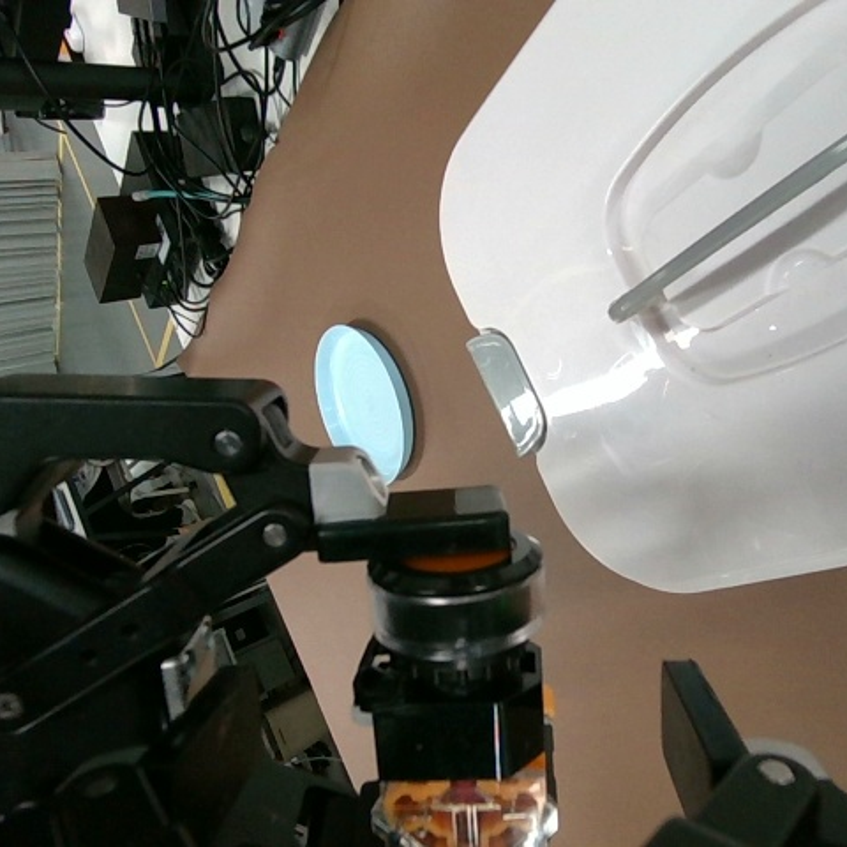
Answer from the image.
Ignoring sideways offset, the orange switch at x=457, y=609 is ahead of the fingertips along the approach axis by 2 cm.
